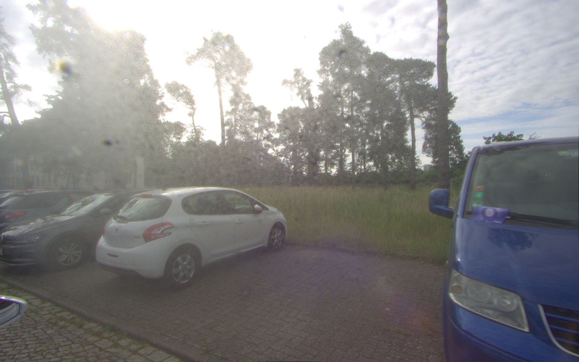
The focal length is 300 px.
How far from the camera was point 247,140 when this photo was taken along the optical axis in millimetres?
65313

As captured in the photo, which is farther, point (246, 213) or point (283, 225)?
point (283, 225)

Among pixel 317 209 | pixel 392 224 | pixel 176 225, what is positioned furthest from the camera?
pixel 317 209

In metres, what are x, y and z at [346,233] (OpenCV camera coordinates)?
(1.39, 1.09, 7.22)

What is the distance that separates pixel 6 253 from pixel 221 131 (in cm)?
2716

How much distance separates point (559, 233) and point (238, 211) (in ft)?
15.5

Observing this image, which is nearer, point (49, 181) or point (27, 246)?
point (27, 246)

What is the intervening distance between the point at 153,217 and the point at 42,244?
2.74 metres

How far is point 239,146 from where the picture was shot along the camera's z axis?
211ft

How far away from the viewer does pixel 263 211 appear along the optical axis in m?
6.30

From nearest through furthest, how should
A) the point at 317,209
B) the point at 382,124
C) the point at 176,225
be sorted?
the point at 176,225, the point at 317,209, the point at 382,124

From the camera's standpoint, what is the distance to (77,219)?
5.88 metres

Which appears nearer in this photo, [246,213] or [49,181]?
[246,213]

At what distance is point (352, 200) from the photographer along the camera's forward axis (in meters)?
12.3

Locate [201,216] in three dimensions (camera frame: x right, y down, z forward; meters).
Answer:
(-1.45, 0.48, 4.89)

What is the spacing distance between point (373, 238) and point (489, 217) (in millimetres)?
4676

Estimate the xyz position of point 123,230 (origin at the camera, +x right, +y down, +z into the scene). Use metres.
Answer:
(-2.48, 0.63, 4.41)

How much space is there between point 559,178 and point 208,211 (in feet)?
17.6

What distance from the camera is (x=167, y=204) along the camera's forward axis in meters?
4.59

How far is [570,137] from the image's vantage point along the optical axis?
2525 mm

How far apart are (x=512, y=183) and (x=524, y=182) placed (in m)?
0.10

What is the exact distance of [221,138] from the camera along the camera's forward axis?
105ft

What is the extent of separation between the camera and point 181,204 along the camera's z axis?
469 cm
